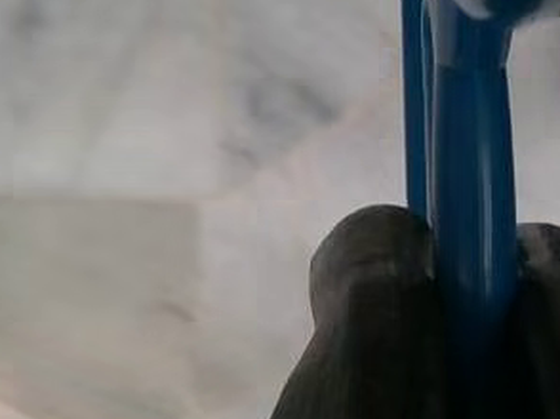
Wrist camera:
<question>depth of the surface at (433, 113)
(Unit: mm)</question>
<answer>77 mm.</answer>
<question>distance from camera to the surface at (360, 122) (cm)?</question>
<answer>61.2 cm.</answer>
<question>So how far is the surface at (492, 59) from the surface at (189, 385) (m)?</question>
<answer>0.699 m.</answer>
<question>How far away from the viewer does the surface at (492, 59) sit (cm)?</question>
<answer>7.3 cm.</answer>
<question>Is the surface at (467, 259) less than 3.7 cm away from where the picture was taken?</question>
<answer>No.</answer>
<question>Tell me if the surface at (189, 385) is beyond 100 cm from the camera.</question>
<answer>No.</answer>
